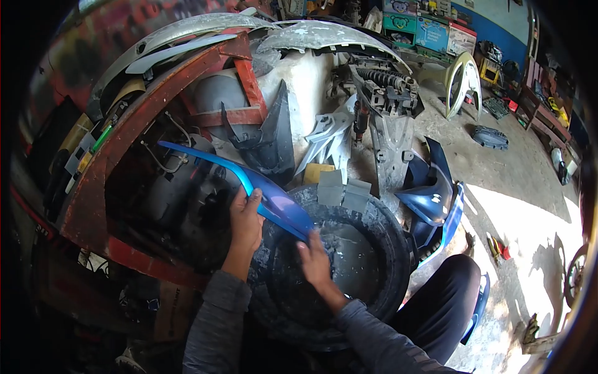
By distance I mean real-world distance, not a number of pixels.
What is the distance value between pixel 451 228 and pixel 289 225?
0.642m

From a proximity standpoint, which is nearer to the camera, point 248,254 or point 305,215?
point 248,254

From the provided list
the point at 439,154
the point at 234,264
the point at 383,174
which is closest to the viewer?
the point at 234,264

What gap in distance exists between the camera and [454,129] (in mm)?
916

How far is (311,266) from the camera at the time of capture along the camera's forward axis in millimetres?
430

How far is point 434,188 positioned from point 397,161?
0.616 feet

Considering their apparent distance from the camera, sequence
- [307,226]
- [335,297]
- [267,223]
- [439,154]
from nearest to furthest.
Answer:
[335,297] → [307,226] → [267,223] → [439,154]

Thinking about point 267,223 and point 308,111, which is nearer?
point 267,223

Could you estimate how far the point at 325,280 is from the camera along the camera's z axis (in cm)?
40.5

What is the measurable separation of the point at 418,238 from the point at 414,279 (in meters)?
0.167

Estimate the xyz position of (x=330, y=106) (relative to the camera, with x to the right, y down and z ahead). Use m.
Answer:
(0.180, -0.556, 1.135)

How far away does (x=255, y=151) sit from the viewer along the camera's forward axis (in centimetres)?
80.8

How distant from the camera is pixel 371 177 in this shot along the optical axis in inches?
35.87

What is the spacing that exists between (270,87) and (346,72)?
1.962 ft

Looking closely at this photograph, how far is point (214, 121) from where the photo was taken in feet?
2.886

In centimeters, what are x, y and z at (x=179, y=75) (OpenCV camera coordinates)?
(-30.9, -29.6, 33.9)

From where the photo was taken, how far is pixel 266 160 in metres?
0.837

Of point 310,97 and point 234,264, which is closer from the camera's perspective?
point 234,264

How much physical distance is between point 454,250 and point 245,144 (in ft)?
3.222

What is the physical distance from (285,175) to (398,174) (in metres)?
0.502

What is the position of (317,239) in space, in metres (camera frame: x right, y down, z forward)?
(0.038, 0.122, 0.495)

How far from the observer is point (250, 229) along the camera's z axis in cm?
32.7

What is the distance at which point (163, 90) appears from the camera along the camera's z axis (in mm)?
312
